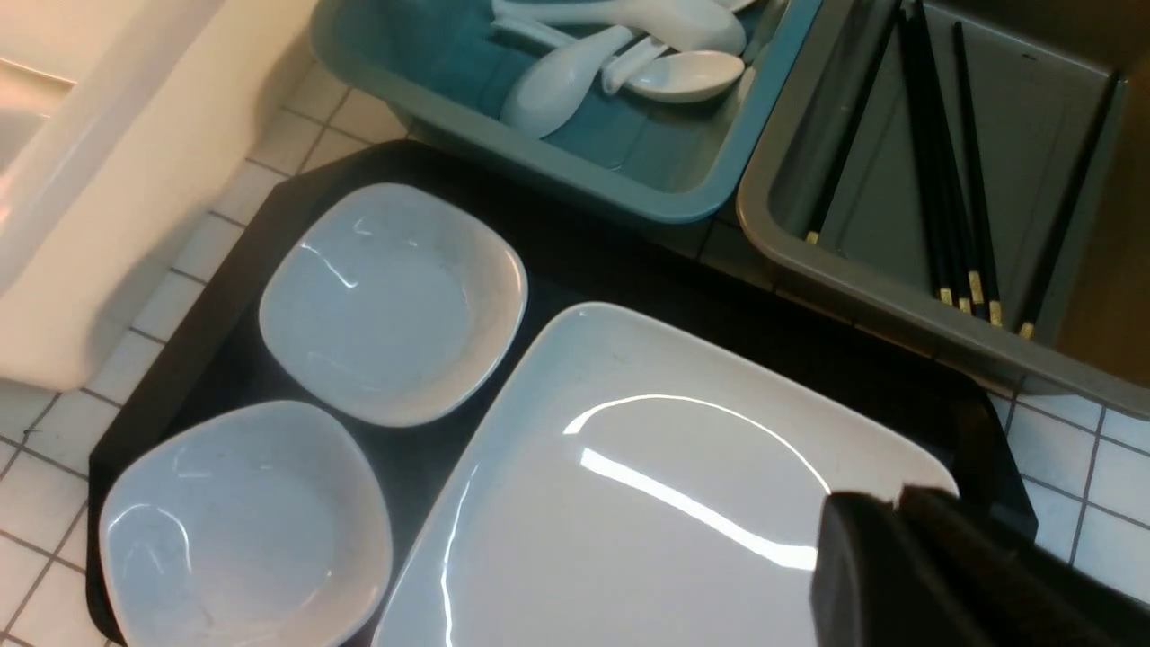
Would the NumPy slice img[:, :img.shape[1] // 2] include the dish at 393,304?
Yes.

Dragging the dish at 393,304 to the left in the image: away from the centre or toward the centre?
Away from the centre.

